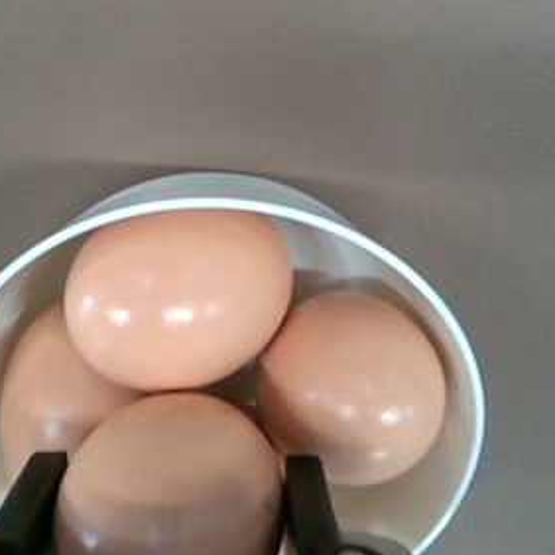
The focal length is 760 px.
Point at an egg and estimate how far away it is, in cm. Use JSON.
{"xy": [168, 518], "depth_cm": 12.8}
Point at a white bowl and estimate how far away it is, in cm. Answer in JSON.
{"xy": [455, 370], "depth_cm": 16.8}
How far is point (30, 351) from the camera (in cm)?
17.3
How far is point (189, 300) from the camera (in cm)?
15.0
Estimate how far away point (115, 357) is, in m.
0.152
